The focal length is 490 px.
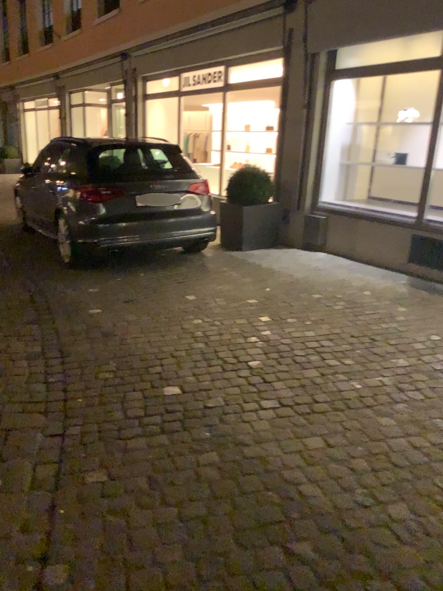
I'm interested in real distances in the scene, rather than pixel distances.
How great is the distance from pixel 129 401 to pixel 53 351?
2.95ft

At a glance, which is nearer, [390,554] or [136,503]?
[390,554]

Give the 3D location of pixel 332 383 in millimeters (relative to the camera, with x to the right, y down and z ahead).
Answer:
(653, 550, 2846)

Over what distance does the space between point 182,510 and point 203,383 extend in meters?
1.03

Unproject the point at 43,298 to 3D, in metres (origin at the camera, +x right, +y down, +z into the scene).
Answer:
(-1.56, 0.08, 4.30)

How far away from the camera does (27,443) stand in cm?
227

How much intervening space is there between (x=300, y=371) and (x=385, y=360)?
601 millimetres

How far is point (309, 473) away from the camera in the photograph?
81.7 inches

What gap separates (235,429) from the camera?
239cm

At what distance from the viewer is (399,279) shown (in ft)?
16.1

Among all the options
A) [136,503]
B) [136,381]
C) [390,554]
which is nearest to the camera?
[390,554]

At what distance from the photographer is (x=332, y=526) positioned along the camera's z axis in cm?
179

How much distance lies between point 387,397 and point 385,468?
2.12ft

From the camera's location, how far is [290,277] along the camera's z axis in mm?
4977

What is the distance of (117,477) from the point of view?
2.04 m

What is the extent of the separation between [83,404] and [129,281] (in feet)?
7.61

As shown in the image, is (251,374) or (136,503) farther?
(251,374)

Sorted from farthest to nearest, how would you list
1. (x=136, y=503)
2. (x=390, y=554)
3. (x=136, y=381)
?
(x=136, y=381) → (x=136, y=503) → (x=390, y=554)

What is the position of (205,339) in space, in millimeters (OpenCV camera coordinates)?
(-109, 360, 3480)

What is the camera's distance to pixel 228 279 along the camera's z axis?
193 inches

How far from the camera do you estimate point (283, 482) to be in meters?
2.02

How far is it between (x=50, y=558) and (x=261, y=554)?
0.71 meters
